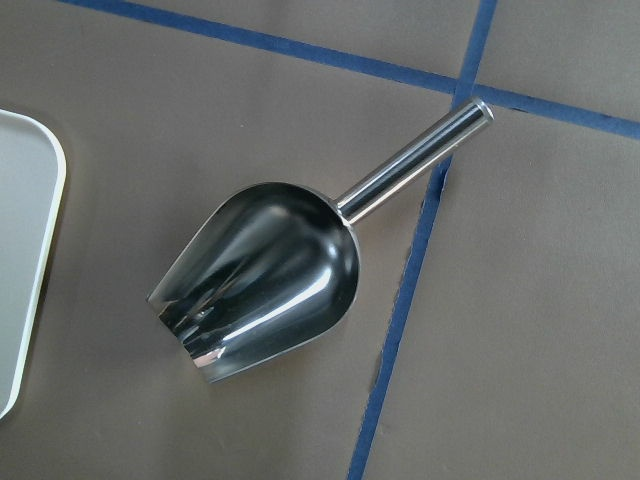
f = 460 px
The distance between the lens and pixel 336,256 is 27 centimeters.
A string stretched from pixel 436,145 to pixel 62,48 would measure 26 centimeters.
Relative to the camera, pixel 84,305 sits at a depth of 33 centimeters.
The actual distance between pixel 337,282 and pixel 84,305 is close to 18 centimeters.
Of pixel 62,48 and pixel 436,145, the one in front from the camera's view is pixel 436,145.
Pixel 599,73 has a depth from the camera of 29 centimeters.
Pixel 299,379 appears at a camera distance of 32 centimeters.
